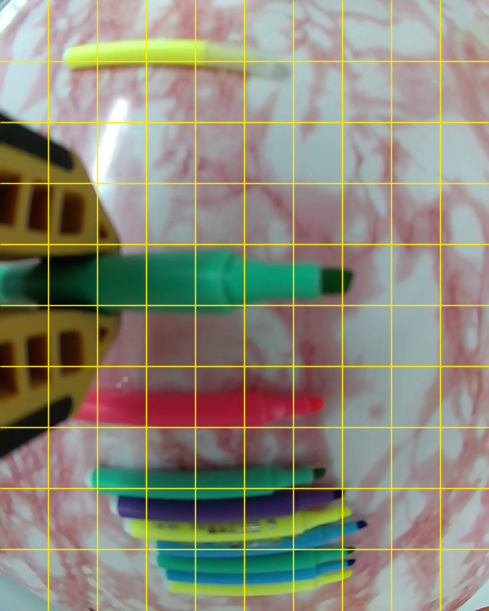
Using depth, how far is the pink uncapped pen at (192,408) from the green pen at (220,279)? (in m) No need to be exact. The distance is about 0.08 m.
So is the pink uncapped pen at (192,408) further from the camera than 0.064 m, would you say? Yep
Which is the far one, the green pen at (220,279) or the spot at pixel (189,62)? the spot at pixel (189,62)
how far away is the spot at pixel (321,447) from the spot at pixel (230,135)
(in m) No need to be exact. ~0.15 m
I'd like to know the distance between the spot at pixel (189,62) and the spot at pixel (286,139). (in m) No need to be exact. It comes to 0.07 m.
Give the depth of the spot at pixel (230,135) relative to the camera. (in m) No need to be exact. Estimated at 0.14 m.
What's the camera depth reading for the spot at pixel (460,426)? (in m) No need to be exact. 0.14 m, roughly.
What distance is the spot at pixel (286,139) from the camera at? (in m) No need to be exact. Its depth is about 0.14 m.
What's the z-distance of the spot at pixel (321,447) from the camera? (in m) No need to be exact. 0.14 m.
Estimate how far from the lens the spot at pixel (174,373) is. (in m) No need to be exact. Somewhere near 0.13 m.
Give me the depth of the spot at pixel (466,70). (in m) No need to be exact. About 0.14 m.
